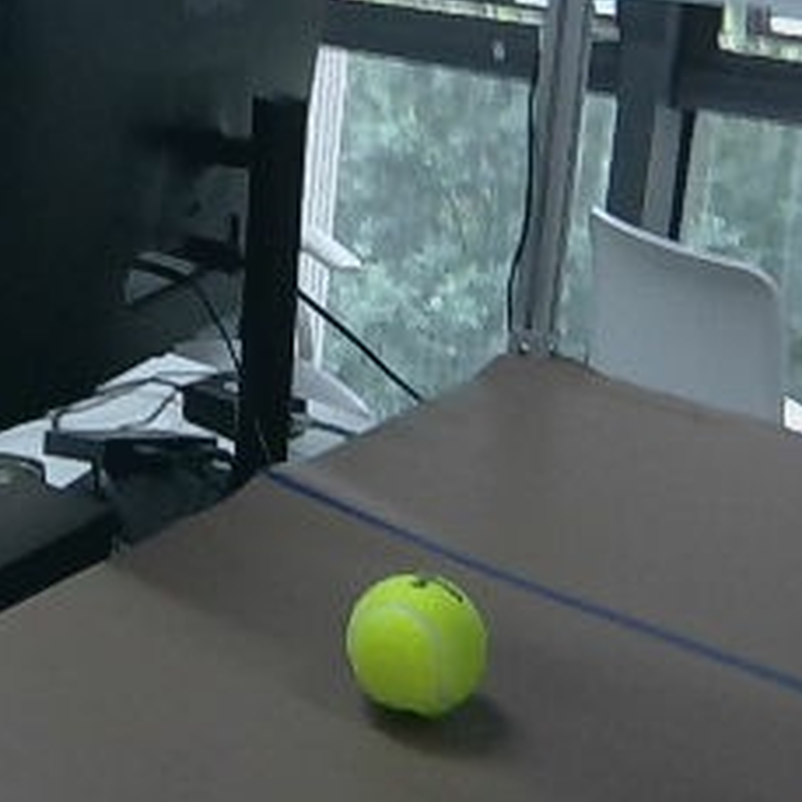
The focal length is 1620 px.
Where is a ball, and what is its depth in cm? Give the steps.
Location: (415, 625)
Edges: (348, 646), (485, 646)
Span in the image = 485 − 348 = 137 px
Physical span ≈ 6.6 cm
Distance = focal length × physical span ÷ span in the image = 1620 × 6.6 ÷ 137 = 78.0 cm
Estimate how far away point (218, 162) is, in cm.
122.2
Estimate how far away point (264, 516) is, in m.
1.01
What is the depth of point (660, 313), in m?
2.06
